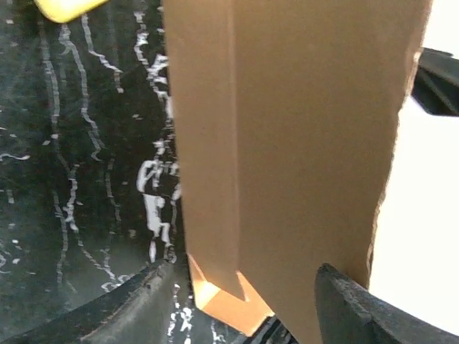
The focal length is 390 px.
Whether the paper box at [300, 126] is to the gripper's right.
yep

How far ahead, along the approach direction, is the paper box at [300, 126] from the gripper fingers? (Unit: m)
0.052m

